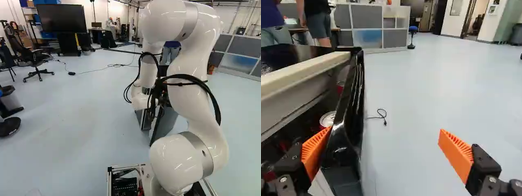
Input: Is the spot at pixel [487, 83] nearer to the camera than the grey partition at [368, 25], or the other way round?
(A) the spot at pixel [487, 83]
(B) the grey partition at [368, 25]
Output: (A)
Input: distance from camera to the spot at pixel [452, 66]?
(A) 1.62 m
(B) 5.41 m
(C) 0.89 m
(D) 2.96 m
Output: (D)
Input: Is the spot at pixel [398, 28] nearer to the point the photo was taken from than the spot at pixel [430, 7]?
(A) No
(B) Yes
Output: (B)
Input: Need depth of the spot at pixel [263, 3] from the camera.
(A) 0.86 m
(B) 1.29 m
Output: (B)
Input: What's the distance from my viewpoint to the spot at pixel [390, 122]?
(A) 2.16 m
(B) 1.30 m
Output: (B)
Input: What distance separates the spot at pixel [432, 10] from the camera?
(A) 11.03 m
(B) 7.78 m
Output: (B)
